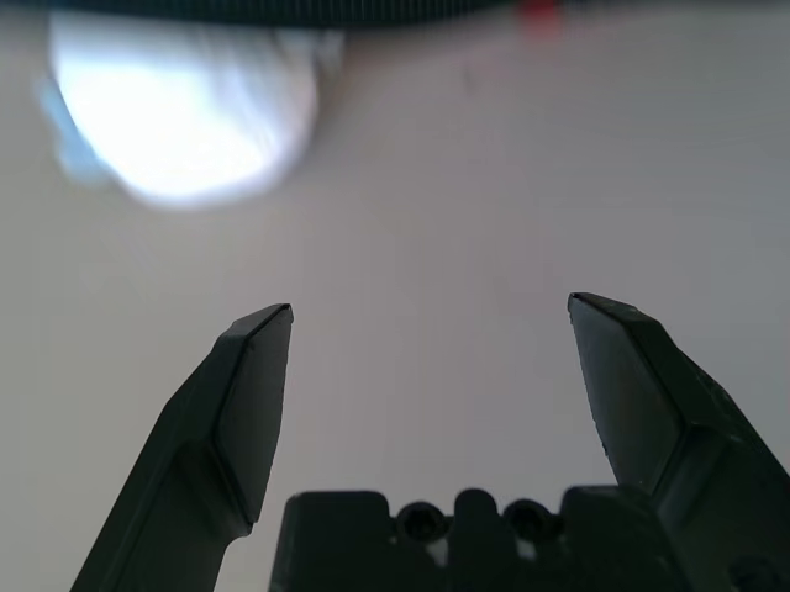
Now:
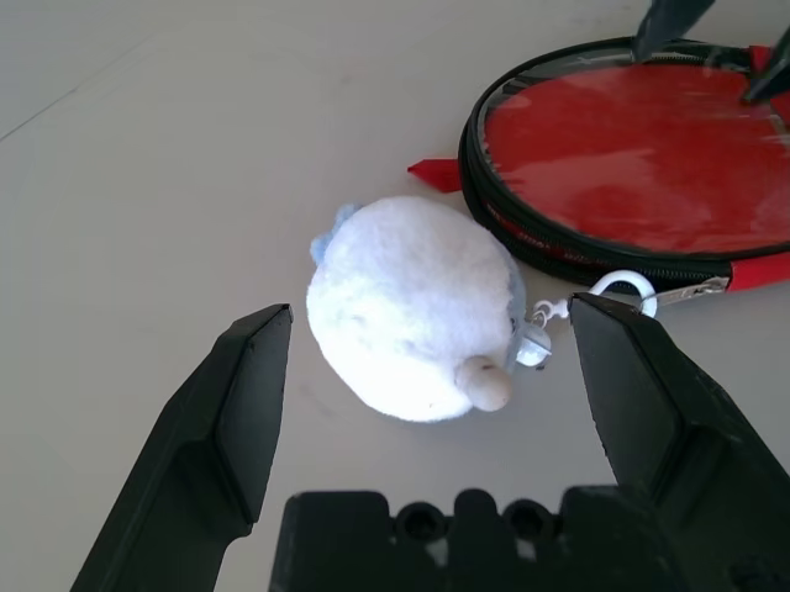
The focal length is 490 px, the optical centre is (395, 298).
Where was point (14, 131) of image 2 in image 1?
out of view
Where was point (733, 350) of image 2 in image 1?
[692, 46]
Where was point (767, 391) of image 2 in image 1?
[719, 83]
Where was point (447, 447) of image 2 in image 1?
[391, 172]
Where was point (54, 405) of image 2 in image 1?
out of view
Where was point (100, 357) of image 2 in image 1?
[29, 128]
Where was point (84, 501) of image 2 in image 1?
[50, 259]
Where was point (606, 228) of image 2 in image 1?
out of view
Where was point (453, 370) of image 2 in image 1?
moved
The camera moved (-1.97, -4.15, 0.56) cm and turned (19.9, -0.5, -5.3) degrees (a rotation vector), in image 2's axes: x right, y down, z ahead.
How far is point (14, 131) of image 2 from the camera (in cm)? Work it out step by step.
Same point in image 1: out of view, so can't triangulate
Depth by eye: about 36.5 cm
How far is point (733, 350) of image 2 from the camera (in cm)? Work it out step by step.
Same point in image 1: (692, 46)
Lens distortion: small
With the camera's turn undone = (692, 46) rotated by (-19.9, 0.5, 5.3) degrees = (682, 259)
Shift in y = 259 - 350 = -91 px
Pixels from centre = 259 - 298 = -39 px
Depth = (focal length * move down - pixels from centre * move ahead) / shift = (490 * (-4.15) - (-39) * 0.56) / (-91) = (-2033.5 - (-21.84)) / (-91) = -2011.66 / (-91) = 22.1 cm
